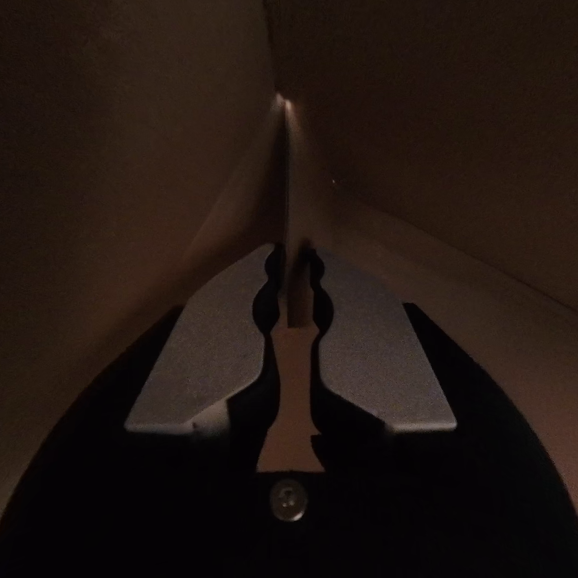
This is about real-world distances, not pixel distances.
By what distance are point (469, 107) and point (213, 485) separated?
7.4cm

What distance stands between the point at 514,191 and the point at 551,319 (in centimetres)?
14.4

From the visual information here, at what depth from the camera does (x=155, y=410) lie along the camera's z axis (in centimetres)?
6.9

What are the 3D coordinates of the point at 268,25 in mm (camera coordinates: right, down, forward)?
(-4, -61, 73)

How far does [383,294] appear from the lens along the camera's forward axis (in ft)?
0.32

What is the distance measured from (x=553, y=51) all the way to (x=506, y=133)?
0.02 metres

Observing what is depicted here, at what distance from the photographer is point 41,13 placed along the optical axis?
3.3 cm

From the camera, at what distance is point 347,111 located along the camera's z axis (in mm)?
107

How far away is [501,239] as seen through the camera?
5.33 inches

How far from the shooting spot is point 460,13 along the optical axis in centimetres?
3.8

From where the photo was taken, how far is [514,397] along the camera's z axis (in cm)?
17.7

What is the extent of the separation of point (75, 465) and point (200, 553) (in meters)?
0.03

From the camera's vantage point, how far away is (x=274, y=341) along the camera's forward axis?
0.22 metres

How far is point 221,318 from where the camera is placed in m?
0.09

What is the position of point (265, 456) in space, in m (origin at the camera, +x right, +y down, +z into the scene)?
(-0.014, 0.108, 0.223)

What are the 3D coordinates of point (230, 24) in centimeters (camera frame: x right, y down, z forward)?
(-1.0, -4.5, 5.3)
